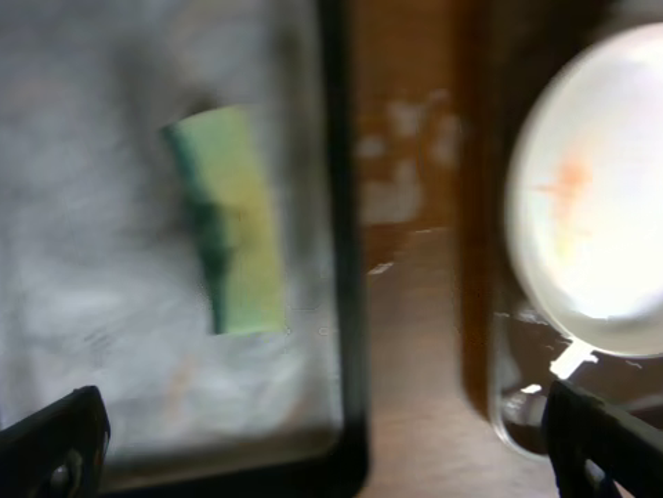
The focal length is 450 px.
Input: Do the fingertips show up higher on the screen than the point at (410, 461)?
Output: Yes
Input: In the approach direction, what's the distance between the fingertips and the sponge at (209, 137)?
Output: About 10 centimeters
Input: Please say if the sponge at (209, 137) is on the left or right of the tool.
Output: Left
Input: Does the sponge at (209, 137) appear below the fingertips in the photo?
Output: No
